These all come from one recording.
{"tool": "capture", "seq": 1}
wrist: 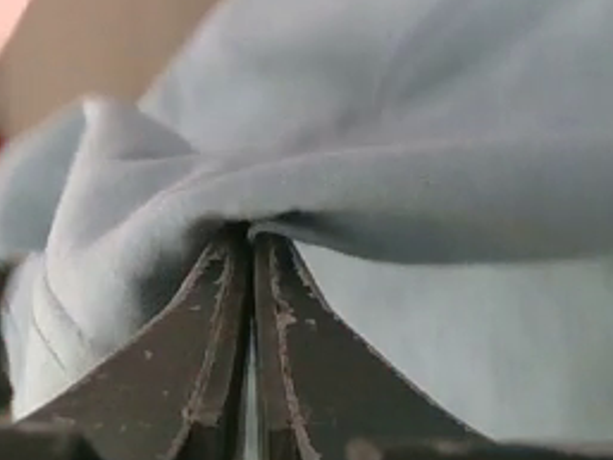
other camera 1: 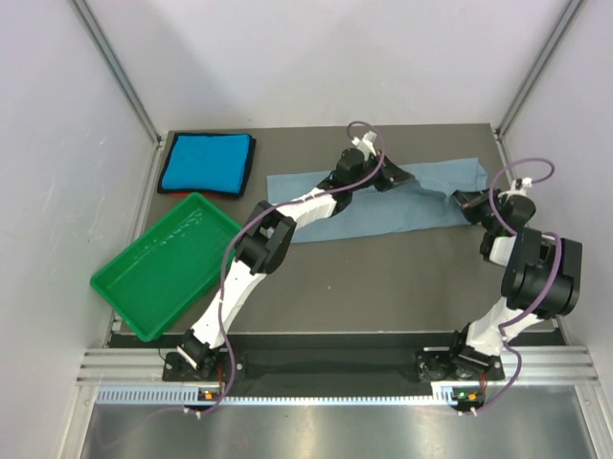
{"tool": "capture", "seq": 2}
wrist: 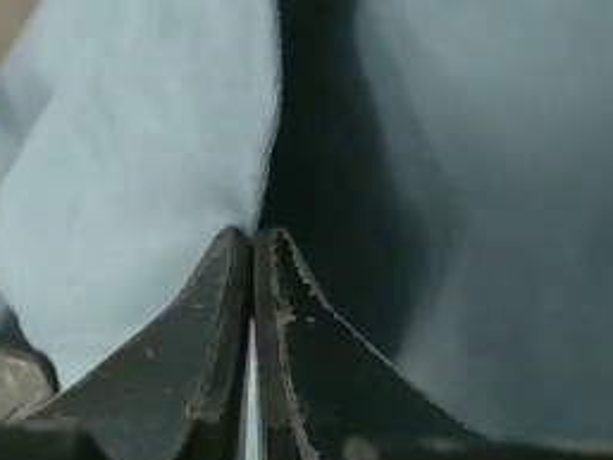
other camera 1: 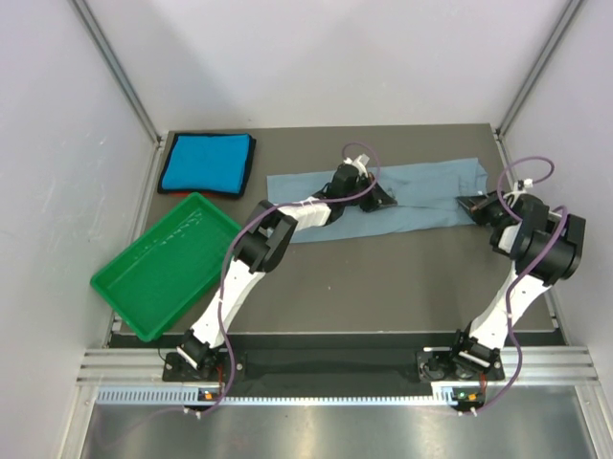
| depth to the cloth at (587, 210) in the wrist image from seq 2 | 12.5 centimetres |
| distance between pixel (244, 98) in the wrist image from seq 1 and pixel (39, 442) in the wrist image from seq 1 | 32.9 centimetres |
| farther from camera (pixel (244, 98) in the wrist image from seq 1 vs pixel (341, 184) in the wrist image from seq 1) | Pixel (244, 98) in the wrist image from seq 1 |
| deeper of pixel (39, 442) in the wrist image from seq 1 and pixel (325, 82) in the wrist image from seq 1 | Pixel (325, 82) in the wrist image from seq 1 |
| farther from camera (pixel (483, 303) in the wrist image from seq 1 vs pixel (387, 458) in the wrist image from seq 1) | Pixel (483, 303) in the wrist image from seq 1 |
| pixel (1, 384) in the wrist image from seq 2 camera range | 31.1 centimetres |
